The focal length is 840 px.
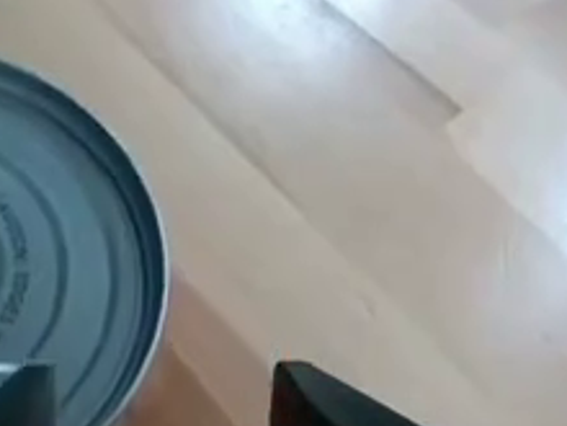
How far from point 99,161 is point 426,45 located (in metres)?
0.126

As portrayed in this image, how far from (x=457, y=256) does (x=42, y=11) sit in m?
0.112

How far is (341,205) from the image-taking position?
190 mm

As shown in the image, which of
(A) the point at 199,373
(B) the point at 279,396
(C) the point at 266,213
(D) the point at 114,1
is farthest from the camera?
(D) the point at 114,1

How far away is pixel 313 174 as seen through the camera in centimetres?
19.3

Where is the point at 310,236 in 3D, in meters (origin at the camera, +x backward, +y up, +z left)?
(-0.182, -0.005, -0.005)

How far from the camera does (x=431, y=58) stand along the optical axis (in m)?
0.229

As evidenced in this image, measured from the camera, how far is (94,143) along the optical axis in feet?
0.425

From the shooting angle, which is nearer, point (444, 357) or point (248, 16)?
point (444, 357)

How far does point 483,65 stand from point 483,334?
0.267 ft

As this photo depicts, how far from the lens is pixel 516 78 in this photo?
23.3 centimetres

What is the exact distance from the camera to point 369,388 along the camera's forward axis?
0.164 m

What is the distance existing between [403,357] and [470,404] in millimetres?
15

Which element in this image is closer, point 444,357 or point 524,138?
point 444,357

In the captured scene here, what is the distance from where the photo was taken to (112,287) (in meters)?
0.119

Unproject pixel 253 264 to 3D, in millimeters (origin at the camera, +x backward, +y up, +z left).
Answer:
(-173, -11, 7)

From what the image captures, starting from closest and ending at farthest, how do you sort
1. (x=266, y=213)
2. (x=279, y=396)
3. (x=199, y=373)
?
(x=279, y=396)
(x=199, y=373)
(x=266, y=213)

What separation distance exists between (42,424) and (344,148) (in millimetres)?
125

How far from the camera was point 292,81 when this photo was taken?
20.9cm

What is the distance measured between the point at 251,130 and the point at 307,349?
0.056 meters

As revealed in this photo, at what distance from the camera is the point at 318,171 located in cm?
19.4

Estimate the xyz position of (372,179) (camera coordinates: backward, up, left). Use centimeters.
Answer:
(-19.7, 0.7, -1.9)

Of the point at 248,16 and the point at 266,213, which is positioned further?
the point at 248,16
